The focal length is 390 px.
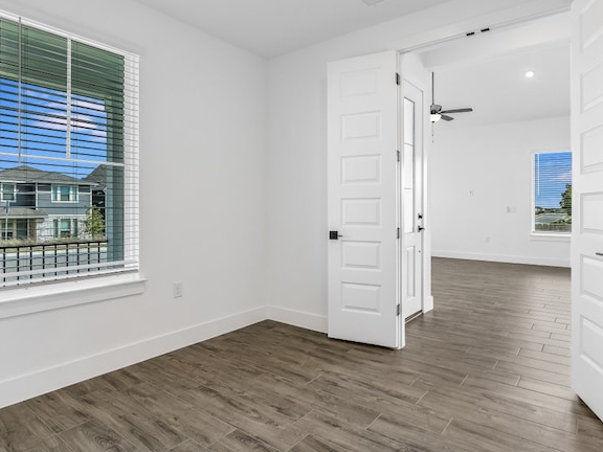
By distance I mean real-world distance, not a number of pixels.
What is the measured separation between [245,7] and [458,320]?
3.68 metres

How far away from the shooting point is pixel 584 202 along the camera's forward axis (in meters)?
2.32

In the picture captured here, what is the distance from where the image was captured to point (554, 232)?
306 inches

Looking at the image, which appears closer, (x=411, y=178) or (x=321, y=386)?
(x=321, y=386)

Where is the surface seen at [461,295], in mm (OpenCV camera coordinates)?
(2230, 970, 5358)

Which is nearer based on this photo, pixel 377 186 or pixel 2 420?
pixel 2 420

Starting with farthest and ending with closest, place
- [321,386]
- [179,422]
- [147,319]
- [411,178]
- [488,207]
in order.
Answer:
[488,207], [411,178], [147,319], [321,386], [179,422]

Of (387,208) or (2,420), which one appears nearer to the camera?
(2,420)

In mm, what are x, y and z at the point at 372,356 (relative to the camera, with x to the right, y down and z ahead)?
(584, 1074, 3185)

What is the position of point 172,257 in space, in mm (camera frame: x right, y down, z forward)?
(-1116, 275, 3354)

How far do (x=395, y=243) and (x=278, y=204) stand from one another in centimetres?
143

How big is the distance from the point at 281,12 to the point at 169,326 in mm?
2813

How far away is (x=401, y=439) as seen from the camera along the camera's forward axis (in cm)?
202

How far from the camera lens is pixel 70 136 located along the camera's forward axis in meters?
2.75

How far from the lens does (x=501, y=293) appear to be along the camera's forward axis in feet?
17.8

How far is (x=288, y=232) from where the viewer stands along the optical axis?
13.5 feet

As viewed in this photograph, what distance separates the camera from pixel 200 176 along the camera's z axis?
356 centimetres

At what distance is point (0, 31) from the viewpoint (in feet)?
7.91

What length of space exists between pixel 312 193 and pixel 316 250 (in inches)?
23.0

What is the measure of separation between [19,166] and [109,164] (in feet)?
1.92

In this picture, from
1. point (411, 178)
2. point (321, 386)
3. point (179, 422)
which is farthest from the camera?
point (411, 178)

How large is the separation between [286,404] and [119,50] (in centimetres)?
282

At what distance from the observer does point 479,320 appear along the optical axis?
416 cm
